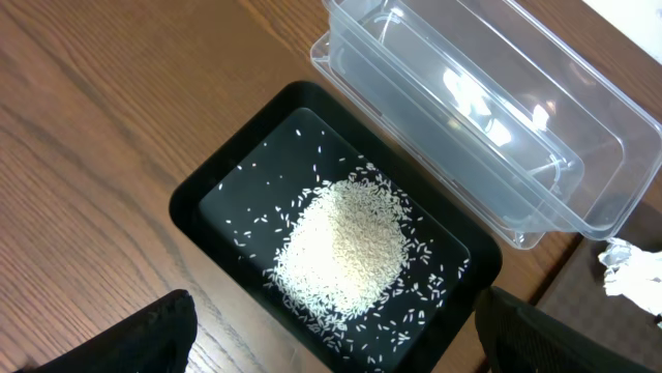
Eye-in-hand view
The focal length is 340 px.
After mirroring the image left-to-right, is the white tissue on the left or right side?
Left

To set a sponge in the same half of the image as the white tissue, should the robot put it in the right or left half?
Right

